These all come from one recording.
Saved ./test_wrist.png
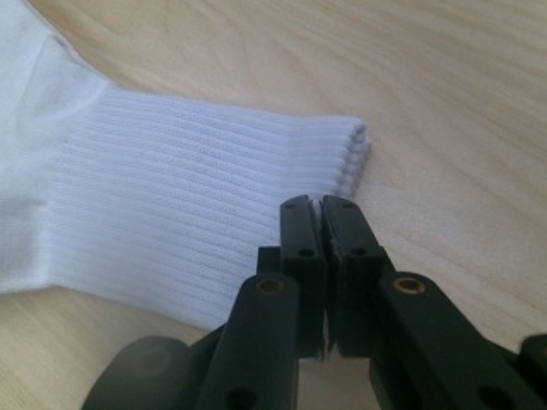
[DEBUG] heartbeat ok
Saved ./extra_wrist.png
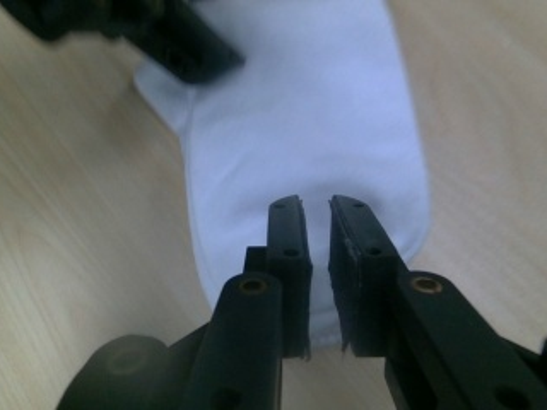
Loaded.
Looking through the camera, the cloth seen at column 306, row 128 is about 15 cm away.
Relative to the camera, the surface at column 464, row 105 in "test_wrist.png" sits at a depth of 12 cm.
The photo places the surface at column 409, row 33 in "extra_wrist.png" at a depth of 15 cm.
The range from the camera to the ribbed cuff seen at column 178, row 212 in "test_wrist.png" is 11 cm.
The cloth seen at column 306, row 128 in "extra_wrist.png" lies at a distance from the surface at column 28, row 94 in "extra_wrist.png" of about 13 cm.
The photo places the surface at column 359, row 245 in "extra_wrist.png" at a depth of 7 cm.
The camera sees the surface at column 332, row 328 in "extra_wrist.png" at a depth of 13 cm.
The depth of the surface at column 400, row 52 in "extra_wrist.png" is 15 cm.
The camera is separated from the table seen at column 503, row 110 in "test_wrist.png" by 12 cm.
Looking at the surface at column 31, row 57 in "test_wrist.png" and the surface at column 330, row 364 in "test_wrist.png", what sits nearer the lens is the surface at column 330, row 364 in "test_wrist.png".
